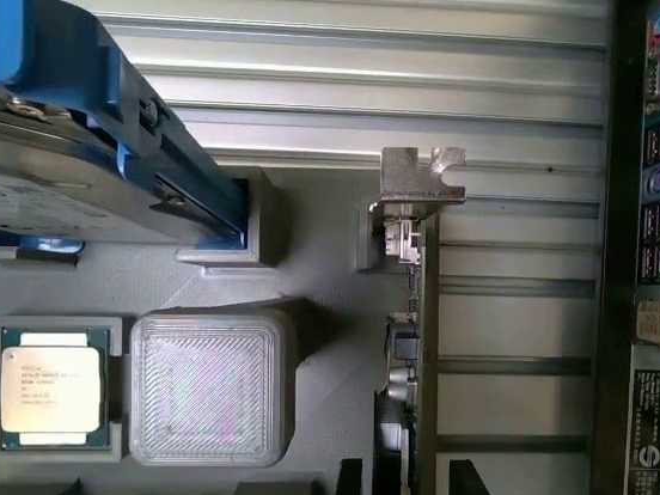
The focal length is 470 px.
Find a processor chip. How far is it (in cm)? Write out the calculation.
Position in the image: (50, 383)
Opposite edges: (52, 347), (52, 432)
Size in pixels = 432 − 347 = 85 px
Physical size ≈ 3.7 cm
Depth = focal length × physical size ÷ size in pixels = 470 × 3.7 ÷ 85 = 20.5 cm
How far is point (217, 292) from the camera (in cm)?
21.8
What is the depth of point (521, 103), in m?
0.231
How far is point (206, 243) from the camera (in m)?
0.190
